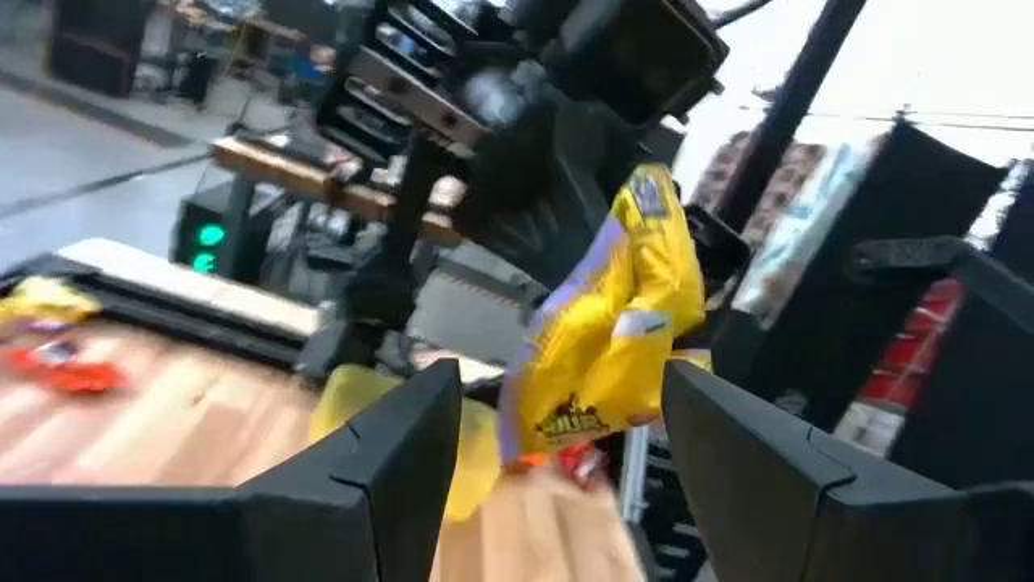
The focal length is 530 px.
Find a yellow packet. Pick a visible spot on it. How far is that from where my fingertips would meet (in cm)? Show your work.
Where the fingertips would meet: pixel (568, 386), depth ~ 11.0 cm
Yellow packet: pixel (579, 395), depth ~ 13.7 cm
Forward = object depth - fingertip depth = 13.7 - 11.0 = 2.7 cm
Right of the fingertips ~ 0.5 cm
Down from the fingertips ~ 0.7 cm
Total distance = sqrt(forward**2 + right**2 + down**2) = sqrt(2.7**2 + 0.5**2 + 0.7**2) = 2.8 cm
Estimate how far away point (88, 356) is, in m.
0.53
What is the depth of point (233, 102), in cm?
509.7
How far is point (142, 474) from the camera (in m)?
0.43
